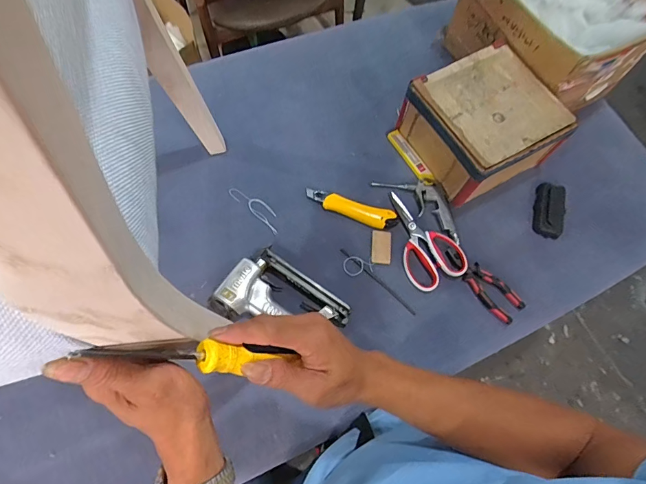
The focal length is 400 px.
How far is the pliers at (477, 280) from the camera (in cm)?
69.1
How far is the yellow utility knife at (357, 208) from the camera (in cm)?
72.8
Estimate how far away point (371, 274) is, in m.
0.684
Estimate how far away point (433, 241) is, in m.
0.710
